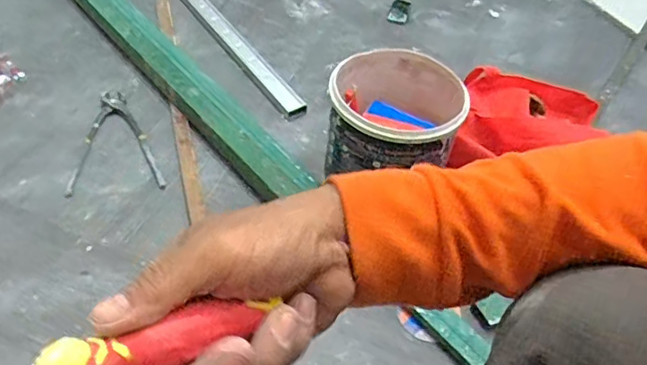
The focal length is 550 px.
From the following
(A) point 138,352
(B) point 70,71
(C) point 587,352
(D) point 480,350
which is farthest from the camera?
(B) point 70,71

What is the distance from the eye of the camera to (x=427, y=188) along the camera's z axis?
0.288 meters

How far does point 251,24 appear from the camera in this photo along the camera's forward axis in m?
1.155

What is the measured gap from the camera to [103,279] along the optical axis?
0.709 m

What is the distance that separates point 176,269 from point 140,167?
2.134 ft

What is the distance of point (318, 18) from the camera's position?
1199mm

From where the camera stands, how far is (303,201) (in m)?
0.270

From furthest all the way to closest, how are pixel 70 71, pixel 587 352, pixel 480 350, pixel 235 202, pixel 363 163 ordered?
pixel 70 71 → pixel 235 202 → pixel 363 163 → pixel 480 350 → pixel 587 352

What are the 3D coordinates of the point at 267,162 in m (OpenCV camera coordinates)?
(-0.084, -0.030, 0.824)

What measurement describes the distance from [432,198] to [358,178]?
0.040 m

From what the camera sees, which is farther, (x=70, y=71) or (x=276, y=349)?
(x=70, y=71)

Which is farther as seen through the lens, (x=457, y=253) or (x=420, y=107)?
(x=420, y=107)

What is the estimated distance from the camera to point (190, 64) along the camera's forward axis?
972 mm

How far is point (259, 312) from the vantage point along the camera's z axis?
0.840 feet

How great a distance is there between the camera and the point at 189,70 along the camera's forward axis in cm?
95.9

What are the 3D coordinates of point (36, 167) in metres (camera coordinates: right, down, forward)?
(-0.436, -0.022, 0.828)

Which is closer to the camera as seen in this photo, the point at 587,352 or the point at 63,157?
the point at 587,352

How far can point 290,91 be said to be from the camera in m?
0.985

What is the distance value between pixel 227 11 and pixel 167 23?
0.427 ft

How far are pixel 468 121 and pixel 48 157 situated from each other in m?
0.650

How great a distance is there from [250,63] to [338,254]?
31.67 inches

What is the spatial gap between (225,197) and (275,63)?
12.81 inches

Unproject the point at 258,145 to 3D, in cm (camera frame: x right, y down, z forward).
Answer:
(-10.1, -5.8, 84.8)
